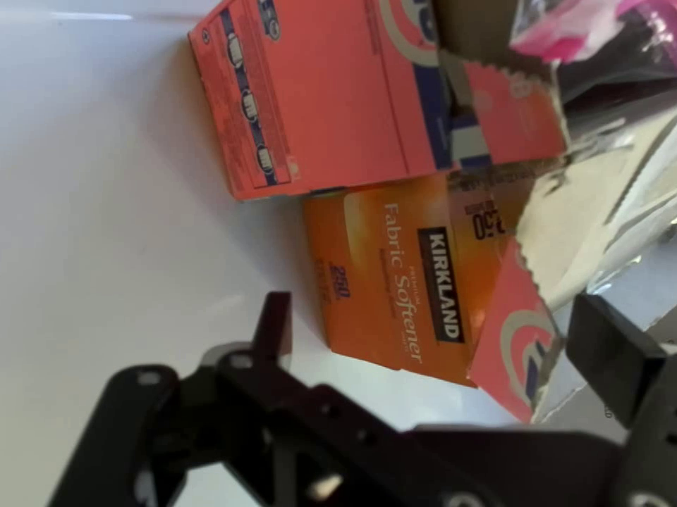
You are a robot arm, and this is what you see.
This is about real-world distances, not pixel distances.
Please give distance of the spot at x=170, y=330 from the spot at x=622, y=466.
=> ~25.1 cm
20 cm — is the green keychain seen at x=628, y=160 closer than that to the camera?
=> not in this picture
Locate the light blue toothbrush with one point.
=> not visible
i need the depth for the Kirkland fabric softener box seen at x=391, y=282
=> ~27.5 cm
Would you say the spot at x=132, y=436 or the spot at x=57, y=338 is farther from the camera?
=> the spot at x=57, y=338
